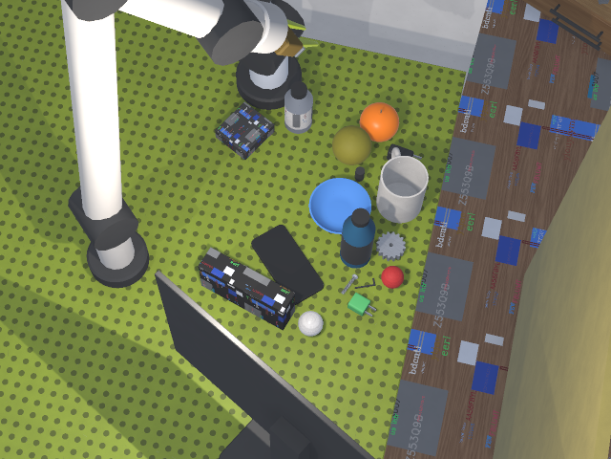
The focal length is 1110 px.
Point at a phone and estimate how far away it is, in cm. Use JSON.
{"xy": [287, 263], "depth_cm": 195.3}
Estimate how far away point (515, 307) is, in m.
2.875
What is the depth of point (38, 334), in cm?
189.9
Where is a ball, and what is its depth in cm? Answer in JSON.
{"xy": [392, 276], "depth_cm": 191.3}
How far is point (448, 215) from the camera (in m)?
2.982
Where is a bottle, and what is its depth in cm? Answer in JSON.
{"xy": [357, 239], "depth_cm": 185.7}
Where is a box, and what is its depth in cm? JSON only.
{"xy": [244, 130], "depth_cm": 204.2}
